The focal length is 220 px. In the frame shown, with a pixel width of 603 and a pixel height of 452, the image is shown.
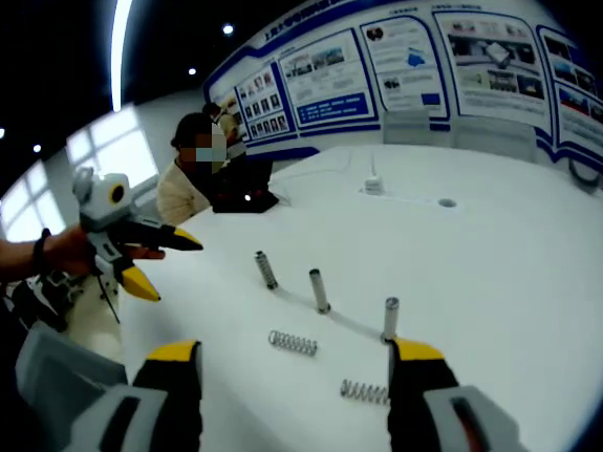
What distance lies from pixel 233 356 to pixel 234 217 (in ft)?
1.36

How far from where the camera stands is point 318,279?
21.1cm

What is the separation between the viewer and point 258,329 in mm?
231

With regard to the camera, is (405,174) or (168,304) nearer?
(168,304)

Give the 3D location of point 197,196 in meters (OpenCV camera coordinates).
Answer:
(-0.433, -0.128, 0.846)

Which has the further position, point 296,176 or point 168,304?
point 296,176

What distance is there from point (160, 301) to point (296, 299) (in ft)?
0.82

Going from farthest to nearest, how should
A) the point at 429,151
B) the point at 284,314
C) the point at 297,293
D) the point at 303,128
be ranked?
the point at 303,128 → the point at 429,151 → the point at 297,293 → the point at 284,314

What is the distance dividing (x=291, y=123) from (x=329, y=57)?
3.628ft

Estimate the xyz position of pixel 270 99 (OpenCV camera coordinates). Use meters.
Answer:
(-0.433, -1.816, 2.749)

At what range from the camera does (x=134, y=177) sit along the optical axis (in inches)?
125.95

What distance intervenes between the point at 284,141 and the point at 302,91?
2.767 ft

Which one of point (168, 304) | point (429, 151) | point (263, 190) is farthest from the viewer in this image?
point (429, 151)

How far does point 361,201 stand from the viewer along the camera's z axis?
0.47 m

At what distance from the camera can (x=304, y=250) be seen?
35.7 cm

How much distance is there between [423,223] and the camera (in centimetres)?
33.5

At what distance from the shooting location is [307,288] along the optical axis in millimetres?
274

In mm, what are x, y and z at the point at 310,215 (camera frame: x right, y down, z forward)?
(20, -22, 465)

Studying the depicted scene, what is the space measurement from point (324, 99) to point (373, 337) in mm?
2585

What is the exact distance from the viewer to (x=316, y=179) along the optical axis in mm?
678

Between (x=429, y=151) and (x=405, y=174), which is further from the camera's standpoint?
(x=429, y=151)

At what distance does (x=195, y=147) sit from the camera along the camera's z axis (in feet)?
2.33

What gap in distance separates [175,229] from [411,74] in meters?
2.15
